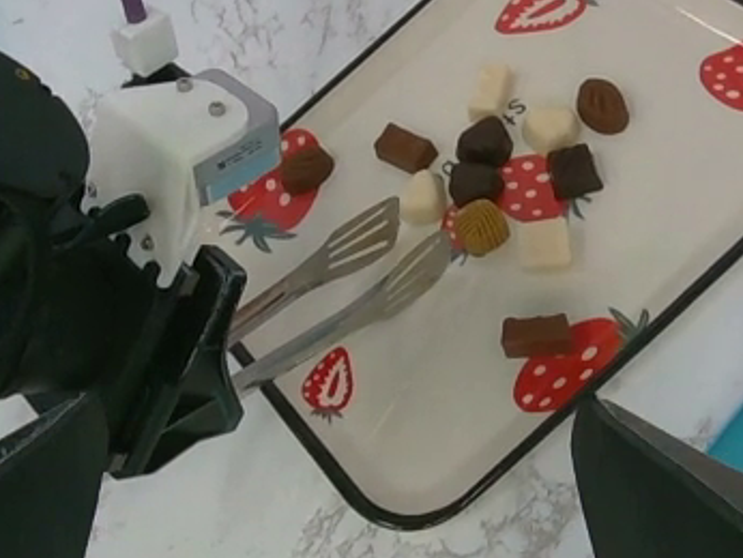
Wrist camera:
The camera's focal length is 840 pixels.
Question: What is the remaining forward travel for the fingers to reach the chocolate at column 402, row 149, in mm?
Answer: 322mm

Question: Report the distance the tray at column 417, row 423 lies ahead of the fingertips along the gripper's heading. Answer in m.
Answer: 0.163m

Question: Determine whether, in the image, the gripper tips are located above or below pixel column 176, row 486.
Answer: above

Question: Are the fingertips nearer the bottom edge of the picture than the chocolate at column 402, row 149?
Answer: yes

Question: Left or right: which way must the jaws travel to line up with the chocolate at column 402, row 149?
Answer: right

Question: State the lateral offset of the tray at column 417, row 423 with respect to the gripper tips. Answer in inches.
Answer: right: 1.7in

